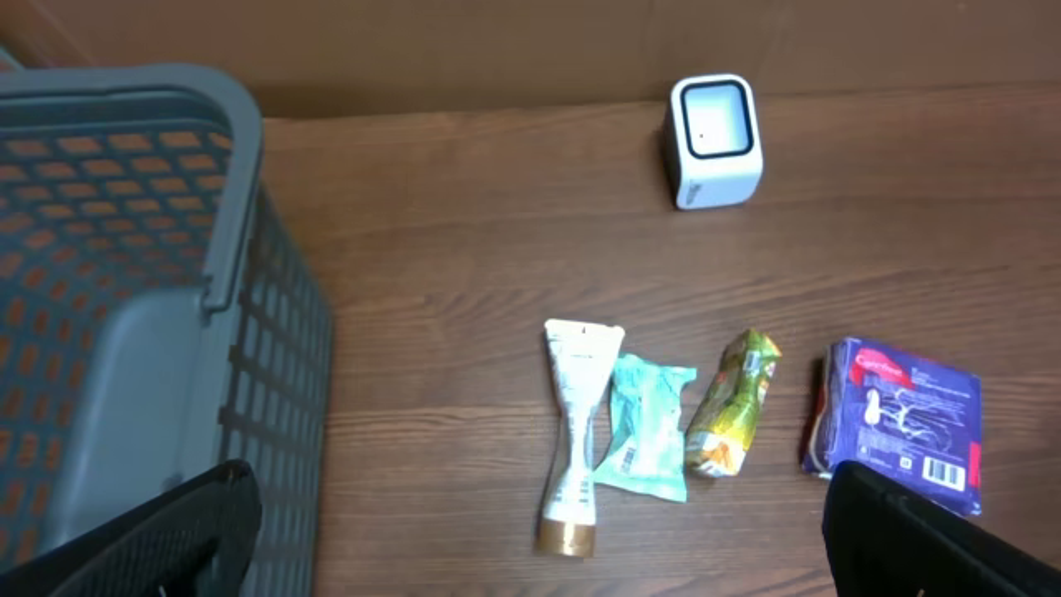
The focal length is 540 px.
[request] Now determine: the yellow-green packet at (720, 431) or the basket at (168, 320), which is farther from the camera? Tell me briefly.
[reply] The basket, I'd say.
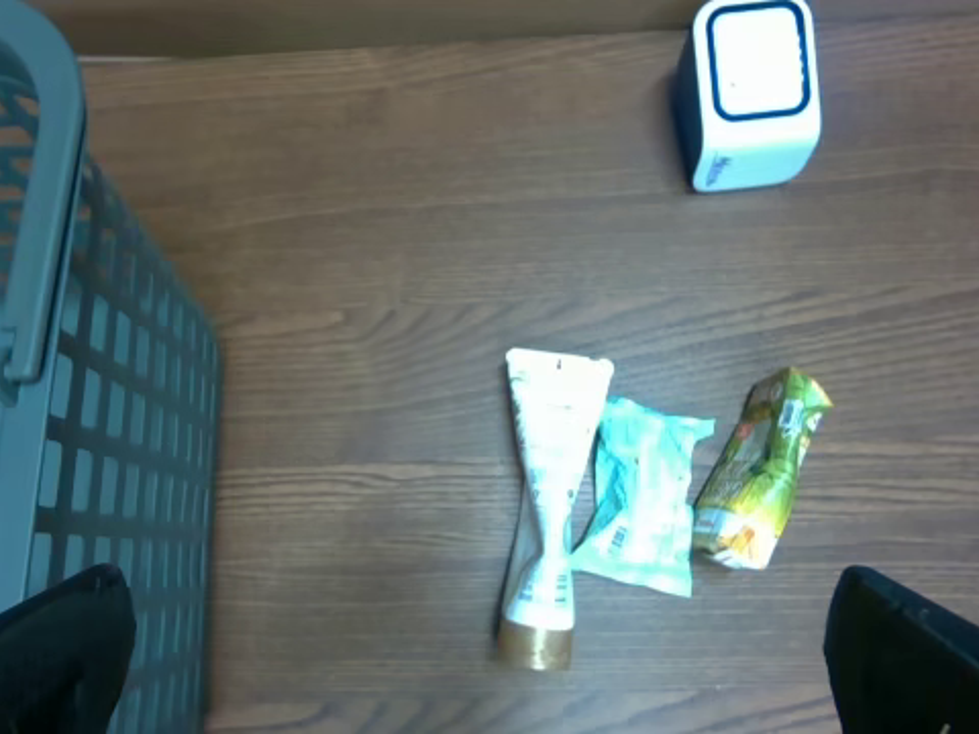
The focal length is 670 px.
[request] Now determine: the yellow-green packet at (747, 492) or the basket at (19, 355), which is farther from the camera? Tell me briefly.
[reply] The yellow-green packet, I'd say.
